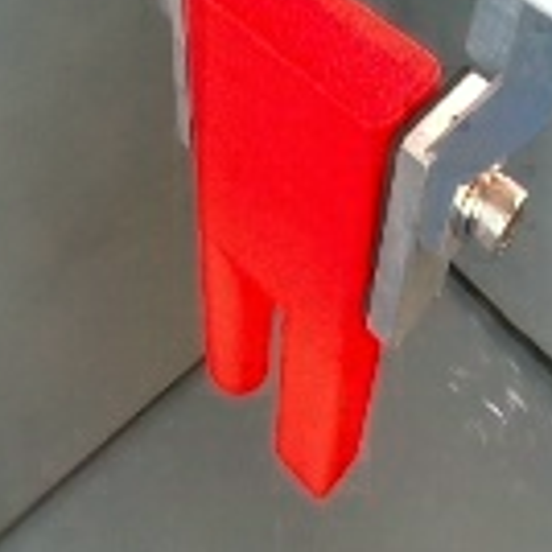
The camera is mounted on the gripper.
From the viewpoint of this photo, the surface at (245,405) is 14.8 inches away.
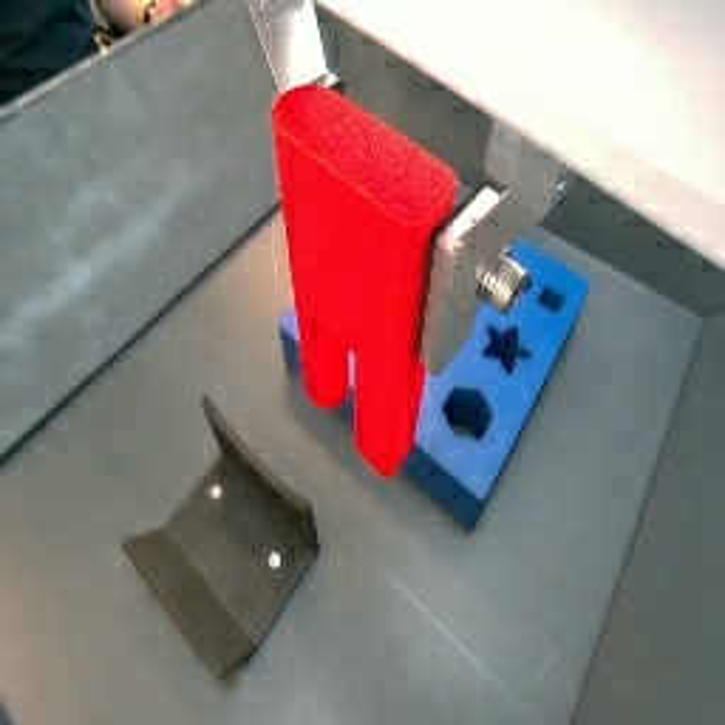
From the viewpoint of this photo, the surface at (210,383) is 18.5 inches away.
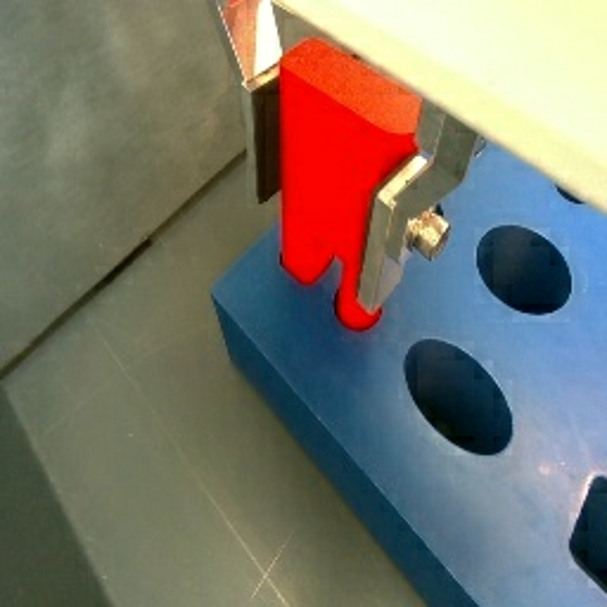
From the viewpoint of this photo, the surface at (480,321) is 7.1 inches away.
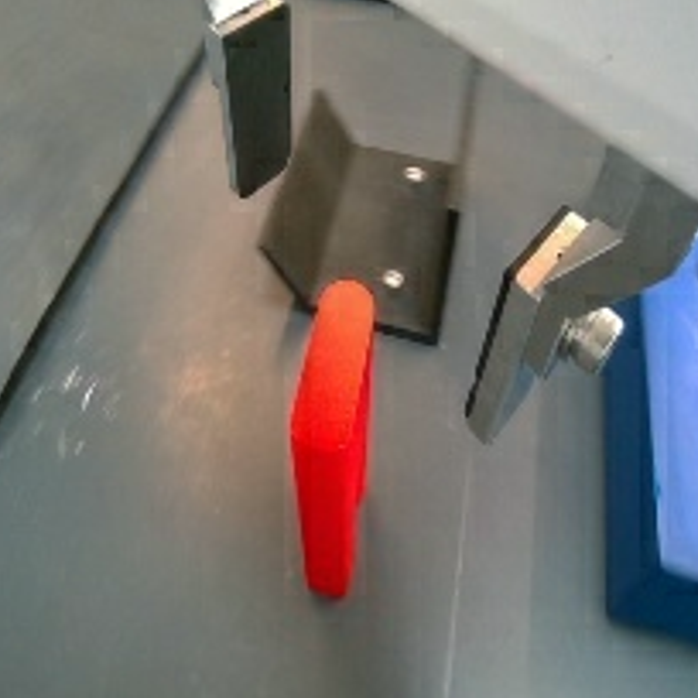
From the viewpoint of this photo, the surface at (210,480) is 10.6 inches away.
